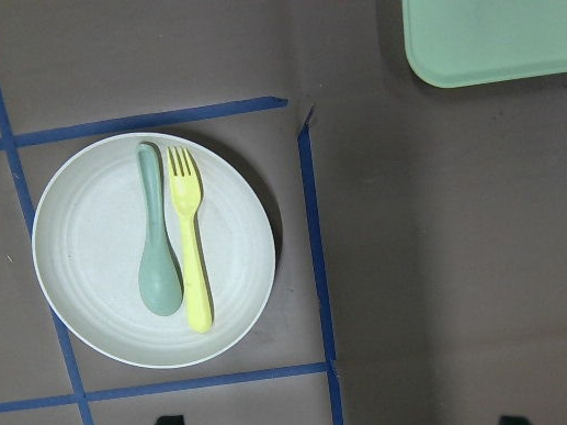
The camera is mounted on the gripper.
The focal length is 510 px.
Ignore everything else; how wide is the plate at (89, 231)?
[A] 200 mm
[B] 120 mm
A
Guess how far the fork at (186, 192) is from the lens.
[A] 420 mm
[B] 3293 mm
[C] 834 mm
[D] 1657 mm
A
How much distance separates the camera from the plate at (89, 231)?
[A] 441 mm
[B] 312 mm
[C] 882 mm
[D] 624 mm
A
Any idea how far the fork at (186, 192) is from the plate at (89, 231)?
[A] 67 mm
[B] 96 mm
B
